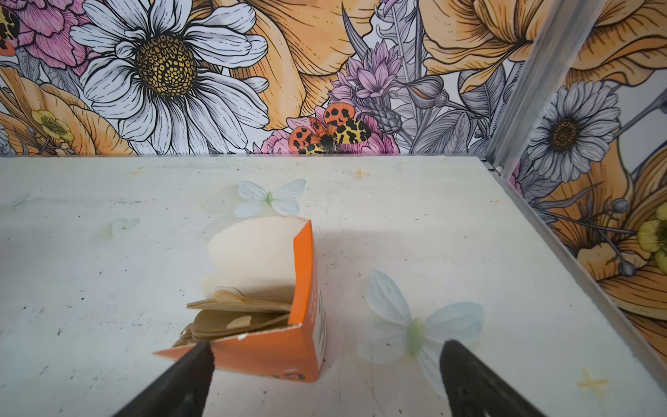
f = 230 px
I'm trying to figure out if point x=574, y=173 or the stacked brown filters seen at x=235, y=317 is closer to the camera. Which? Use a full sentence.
Of point x=574, y=173 and the stacked brown filters seen at x=235, y=317, the shallower in depth is the stacked brown filters seen at x=235, y=317.
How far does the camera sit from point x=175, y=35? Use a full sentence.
Seen from the camera, point x=175, y=35 lies at a depth of 13.8 inches.
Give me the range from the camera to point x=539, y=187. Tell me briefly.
The camera sees point x=539, y=187 at a depth of 14.3 inches.
